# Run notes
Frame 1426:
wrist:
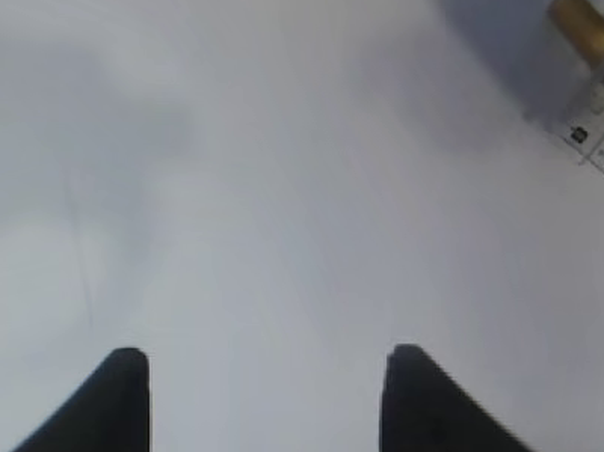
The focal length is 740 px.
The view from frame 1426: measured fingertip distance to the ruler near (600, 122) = 21 cm
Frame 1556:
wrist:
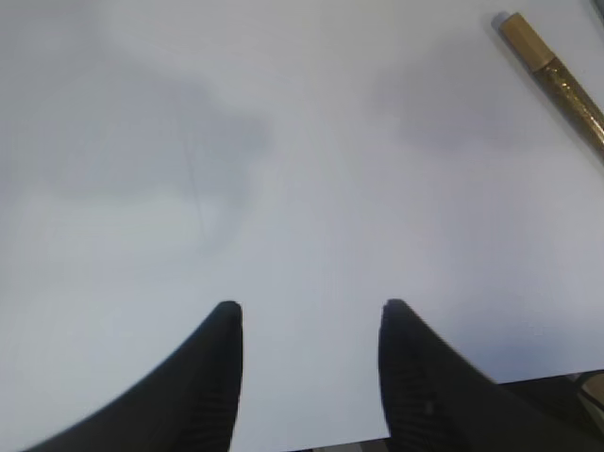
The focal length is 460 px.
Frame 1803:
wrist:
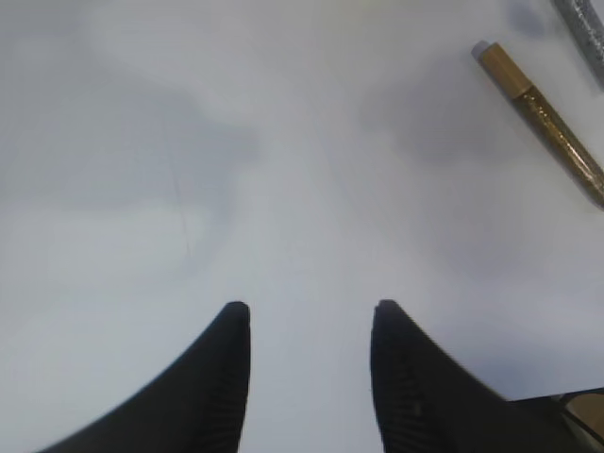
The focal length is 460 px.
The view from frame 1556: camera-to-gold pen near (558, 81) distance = 25 cm
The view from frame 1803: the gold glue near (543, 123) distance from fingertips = 21 cm
